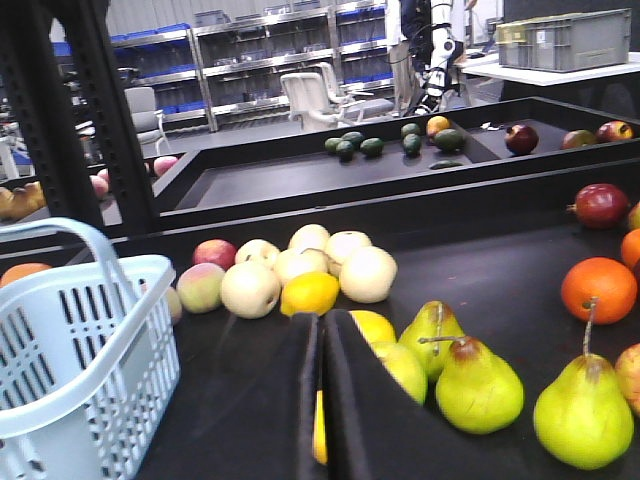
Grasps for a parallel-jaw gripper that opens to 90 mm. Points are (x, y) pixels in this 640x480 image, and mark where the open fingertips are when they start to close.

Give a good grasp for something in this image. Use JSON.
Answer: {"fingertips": [[436, 380], [498, 350]]}

